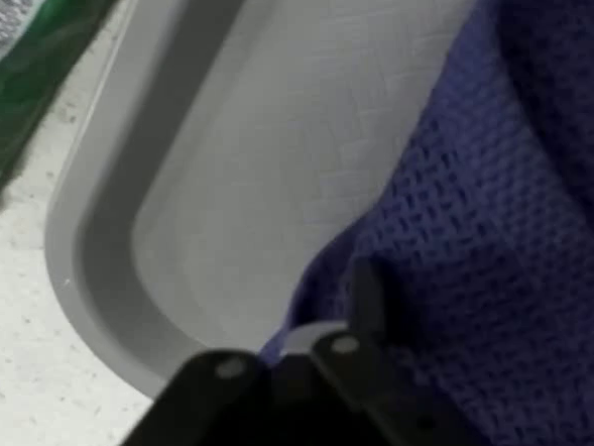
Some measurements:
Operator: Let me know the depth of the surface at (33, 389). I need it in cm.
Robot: Roughly 29.5 centimeters.
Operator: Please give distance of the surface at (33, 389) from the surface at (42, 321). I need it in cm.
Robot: About 4.0 centimeters apart.
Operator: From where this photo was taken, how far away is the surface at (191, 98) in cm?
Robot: 19.5 centimeters, roughly.
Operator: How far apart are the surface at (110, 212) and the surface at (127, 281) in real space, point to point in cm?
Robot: roughly 2.9 centimeters
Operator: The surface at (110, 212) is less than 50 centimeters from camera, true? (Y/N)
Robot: Y.
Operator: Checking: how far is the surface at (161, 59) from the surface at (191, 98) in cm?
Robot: About 1.8 centimeters.
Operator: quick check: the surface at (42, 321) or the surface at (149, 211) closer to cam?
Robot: The surface at (149, 211) is nearer the lens.
